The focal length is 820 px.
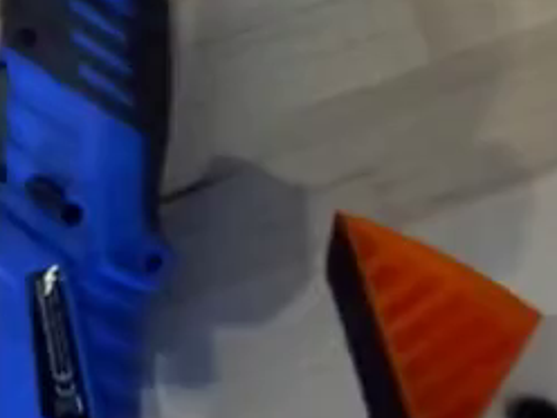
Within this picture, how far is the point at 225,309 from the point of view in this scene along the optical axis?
0.892 feet

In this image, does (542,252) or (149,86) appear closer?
(149,86)

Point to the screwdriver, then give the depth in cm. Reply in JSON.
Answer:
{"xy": [68, 171], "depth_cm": 21.4}

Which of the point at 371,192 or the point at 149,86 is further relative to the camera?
the point at 371,192

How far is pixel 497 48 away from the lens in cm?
26.9

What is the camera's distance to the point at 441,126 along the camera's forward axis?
271 millimetres

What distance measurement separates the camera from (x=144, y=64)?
8.55 inches

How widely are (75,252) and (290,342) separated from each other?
9.0 cm

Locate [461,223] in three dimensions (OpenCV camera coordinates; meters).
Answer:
(0.057, 0.005, 0.279)

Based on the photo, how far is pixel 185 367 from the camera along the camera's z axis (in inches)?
10.79

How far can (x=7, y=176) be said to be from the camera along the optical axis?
21.5 centimetres

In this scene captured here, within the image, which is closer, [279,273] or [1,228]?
[1,228]

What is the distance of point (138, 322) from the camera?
23.3 centimetres

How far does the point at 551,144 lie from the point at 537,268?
40 mm

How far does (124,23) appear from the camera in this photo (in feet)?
0.697

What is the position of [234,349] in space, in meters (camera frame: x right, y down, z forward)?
(-0.015, 0.047, 0.275)

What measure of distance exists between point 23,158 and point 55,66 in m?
0.026

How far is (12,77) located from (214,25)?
0.222ft
